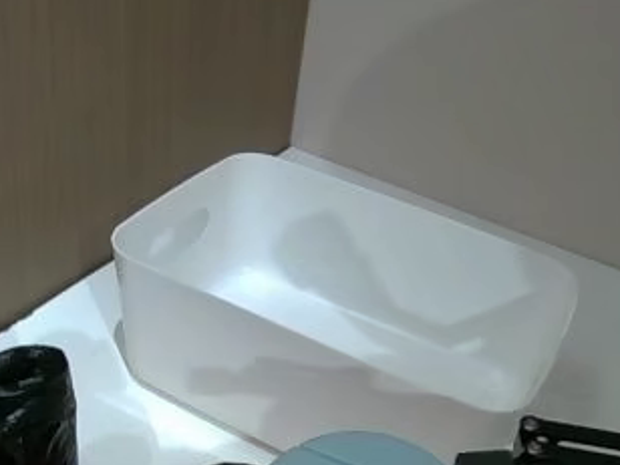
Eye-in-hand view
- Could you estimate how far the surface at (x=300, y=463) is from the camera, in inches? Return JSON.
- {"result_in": 7.0}
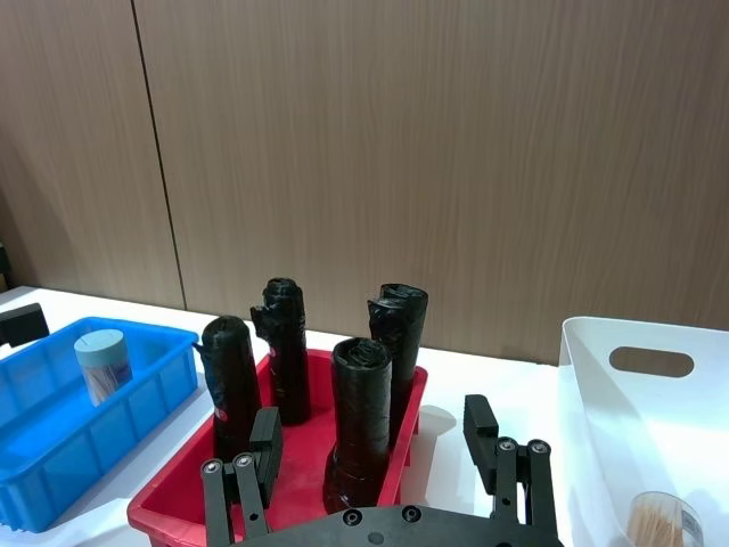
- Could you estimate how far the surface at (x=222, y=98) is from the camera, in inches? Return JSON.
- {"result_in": 24.0}
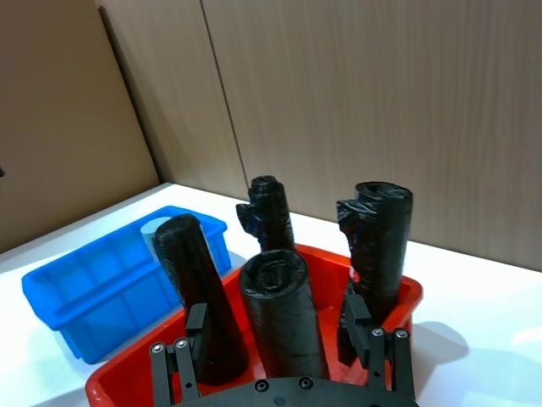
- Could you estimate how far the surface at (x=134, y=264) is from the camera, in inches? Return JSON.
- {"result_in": 21.9}
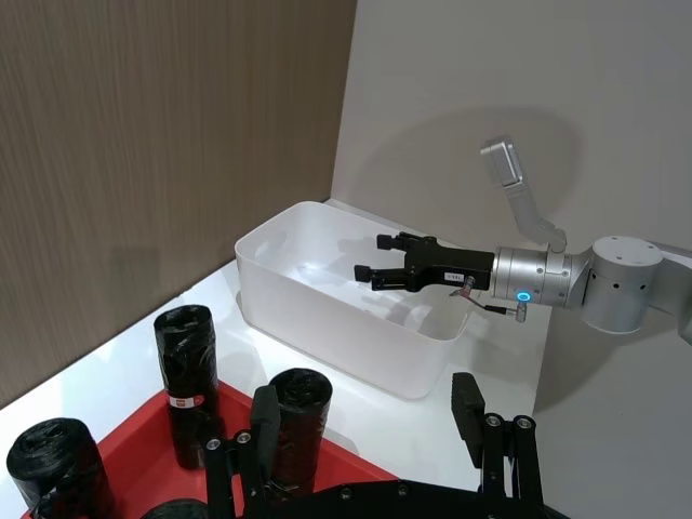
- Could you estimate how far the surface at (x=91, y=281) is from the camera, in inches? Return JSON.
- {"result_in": 18.6}
